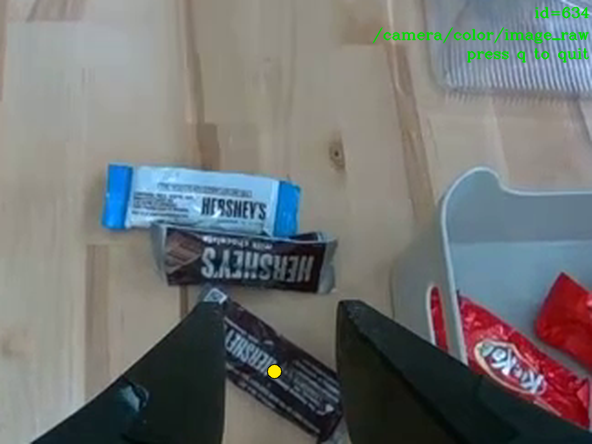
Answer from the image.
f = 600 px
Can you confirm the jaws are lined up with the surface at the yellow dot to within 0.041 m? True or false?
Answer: false
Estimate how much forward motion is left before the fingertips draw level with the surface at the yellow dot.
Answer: around 0.128 m
